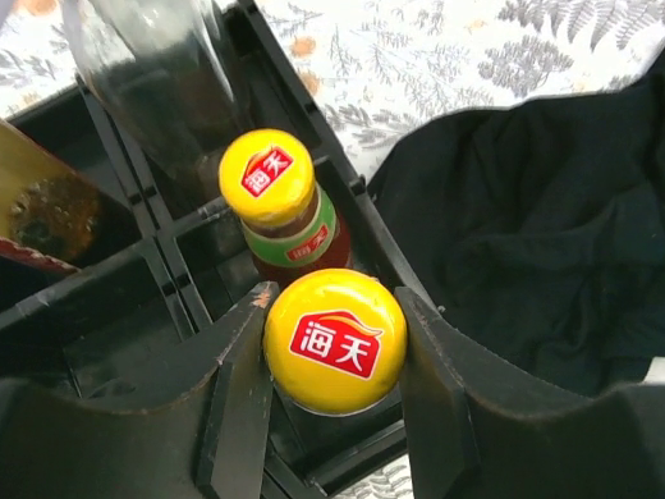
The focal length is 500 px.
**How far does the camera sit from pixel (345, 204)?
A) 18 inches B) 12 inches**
B

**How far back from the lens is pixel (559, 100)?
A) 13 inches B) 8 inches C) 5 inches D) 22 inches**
A

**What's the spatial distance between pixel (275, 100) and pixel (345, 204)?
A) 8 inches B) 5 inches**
B

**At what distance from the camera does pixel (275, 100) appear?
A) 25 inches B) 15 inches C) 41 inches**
B

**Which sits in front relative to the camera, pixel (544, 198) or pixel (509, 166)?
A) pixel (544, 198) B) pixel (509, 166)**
A

